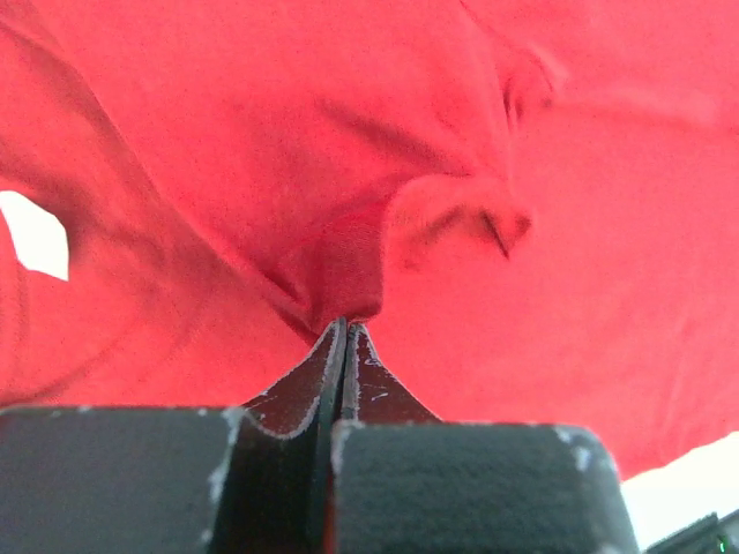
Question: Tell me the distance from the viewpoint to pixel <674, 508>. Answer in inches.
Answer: Around 17.1 inches.

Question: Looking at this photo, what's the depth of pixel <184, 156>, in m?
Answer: Depth: 0.171 meters.

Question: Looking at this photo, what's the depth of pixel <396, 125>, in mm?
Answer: Pixel <396, 125> sits about 201 millimeters away.

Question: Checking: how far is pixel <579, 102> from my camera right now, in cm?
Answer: The camera is 24.8 centimeters from pixel <579, 102>.

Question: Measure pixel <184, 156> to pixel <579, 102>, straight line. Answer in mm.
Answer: My estimate is 209 millimeters.

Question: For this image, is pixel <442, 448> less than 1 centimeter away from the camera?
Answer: No.

